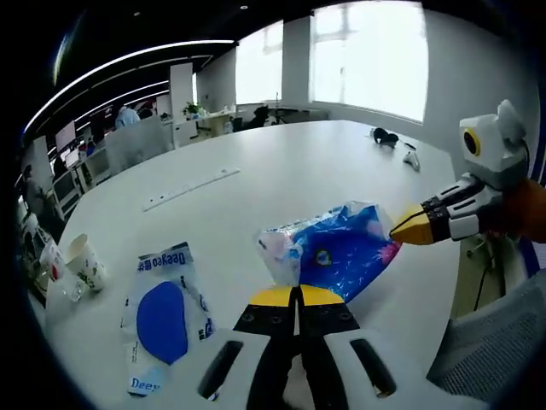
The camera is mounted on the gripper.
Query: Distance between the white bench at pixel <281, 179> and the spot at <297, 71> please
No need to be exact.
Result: 284 cm
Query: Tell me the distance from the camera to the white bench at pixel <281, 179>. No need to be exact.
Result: 45 cm
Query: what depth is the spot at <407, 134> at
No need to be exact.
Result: 163 cm
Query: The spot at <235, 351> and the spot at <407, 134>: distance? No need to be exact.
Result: 229 cm
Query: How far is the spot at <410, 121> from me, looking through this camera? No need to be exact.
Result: 153 cm
